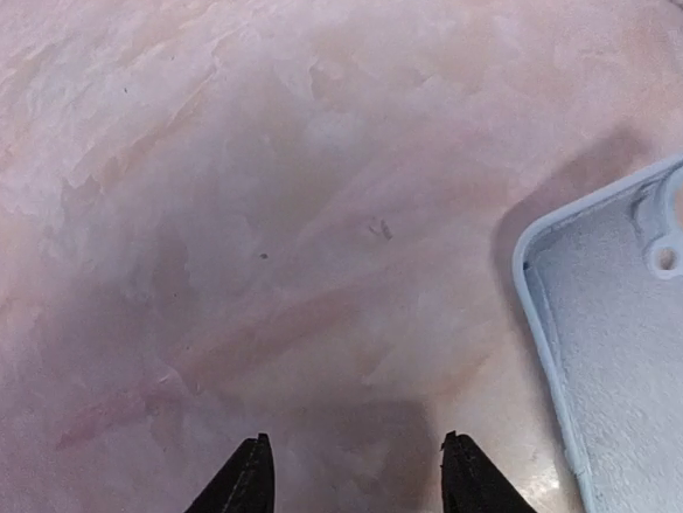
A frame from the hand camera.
Prompt: Is it more than 0.2 m from the camera to point (315, 413)?
[A] Yes [B] No
Response: [B]

Prompt: depth from camera for point (389, 74)
[A] 0.071 m [B] 0.129 m
Response: [B]

Prompt: Work out how far point (551, 410) is from the camera's viewpoint.
[A] 0.199 m [B] 0.102 m
Response: [B]

Prompt: How far does point (536, 402) lie from the point of view of this shot?
[A] 0.104 m [B] 0.068 m [C] 0.158 m [D] 0.044 m
Response: [A]

Prompt: Where along the depth axis is point (583, 57), counting from the camera?
[A] 0.057 m [B] 0.256 m [C] 0.121 m [D] 0.542 m
Response: [C]

